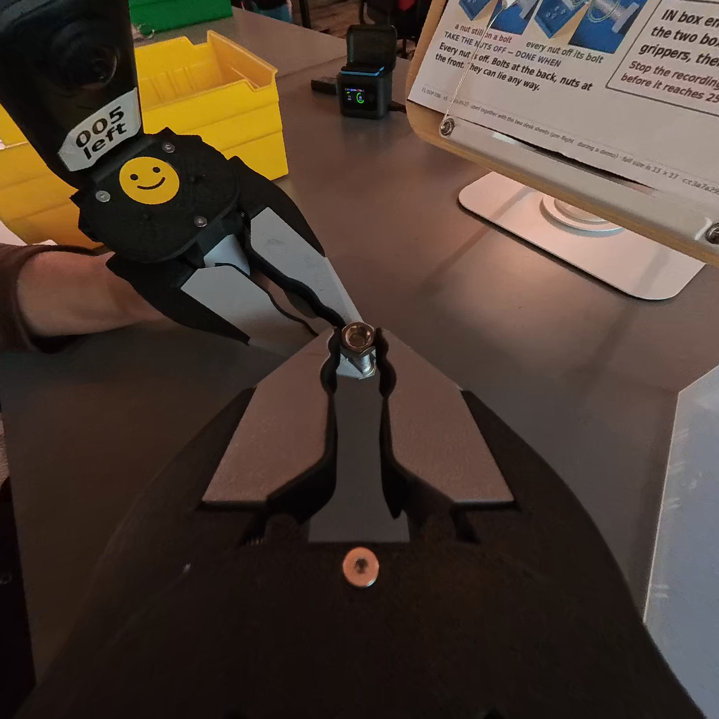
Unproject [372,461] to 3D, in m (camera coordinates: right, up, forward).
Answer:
(0.008, -0.066, 0.197)

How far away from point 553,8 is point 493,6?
44 mm

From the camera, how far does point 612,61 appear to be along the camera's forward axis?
18.6cm

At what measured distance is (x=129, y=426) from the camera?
0.719 ft

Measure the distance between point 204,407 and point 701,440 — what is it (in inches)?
12.21

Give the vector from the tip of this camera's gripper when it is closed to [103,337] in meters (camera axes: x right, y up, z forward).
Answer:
(-0.226, 0.006, 0.113)

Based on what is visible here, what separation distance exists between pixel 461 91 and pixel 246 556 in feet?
1.074

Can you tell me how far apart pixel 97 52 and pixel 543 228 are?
34.4 cm

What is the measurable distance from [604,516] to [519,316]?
150 mm

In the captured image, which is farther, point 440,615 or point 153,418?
point 153,418

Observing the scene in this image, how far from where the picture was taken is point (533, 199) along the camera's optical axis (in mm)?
333

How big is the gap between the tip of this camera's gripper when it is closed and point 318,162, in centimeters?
36.4

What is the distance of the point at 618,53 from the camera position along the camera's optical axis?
0.184 meters

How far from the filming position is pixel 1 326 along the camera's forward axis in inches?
9.14

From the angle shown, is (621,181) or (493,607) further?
(621,181)

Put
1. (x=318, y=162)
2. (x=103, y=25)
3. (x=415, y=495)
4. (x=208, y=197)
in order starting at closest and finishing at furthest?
(x=415, y=495), (x=103, y=25), (x=208, y=197), (x=318, y=162)

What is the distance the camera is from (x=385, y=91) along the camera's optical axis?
1.460 ft

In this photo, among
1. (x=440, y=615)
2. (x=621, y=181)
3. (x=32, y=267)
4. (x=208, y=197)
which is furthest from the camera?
(x=32, y=267)

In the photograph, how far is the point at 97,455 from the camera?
0.209m

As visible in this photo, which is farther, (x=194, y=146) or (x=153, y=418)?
(x=153, y=418)

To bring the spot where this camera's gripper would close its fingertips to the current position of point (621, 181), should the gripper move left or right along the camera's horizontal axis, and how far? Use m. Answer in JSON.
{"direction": "right", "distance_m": 0.168}

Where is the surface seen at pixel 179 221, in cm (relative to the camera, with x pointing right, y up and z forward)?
(-8.8, 6.7, 14.7)

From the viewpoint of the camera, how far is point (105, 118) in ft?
0.402

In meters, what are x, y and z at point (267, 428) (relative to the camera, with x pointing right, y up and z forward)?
(-0.025, -0.019, 0.081)

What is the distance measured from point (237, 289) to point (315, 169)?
0.327 metres

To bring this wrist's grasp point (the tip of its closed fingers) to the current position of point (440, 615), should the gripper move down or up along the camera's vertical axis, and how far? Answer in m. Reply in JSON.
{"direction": "down", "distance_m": 0.052}

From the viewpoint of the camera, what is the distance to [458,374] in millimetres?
228
